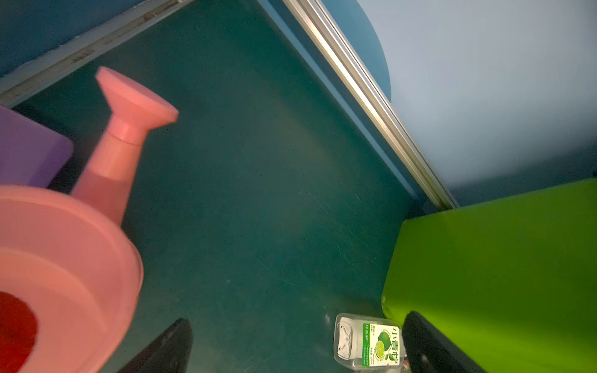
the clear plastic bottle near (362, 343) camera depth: 29.3 cm
